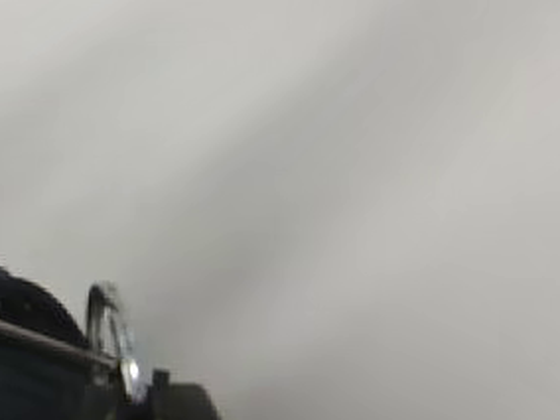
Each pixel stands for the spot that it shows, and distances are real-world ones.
(1) how far point (x=269, y=304) from point (x=387, y=239)
Solution: 4.5 centimetres.
(2) how far point (x=359, y=288) from point (x=282, y=286)
Solution: 2.7 centimetres.
(3) how far point (x=393, y=28) from point (x=192, y=20)
Solution: 10.4 centimetres.
(4) What's the depth of point (x=18, y=131) in this frame?
Solution: 44.5 centimetres.
